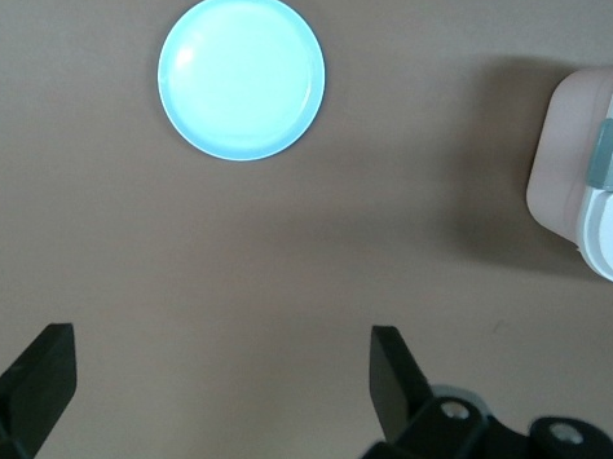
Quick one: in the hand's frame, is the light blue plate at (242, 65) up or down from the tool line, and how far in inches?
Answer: In the wrist view, the vertical jog that puts the tool tip in line with the light blue plate is 5.5 inches up.
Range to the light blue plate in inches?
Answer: The light blue plate lies at roughly 22.4 inches from the camera.
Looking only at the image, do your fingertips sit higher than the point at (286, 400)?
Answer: Yes.
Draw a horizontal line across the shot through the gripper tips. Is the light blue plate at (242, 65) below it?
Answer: No.
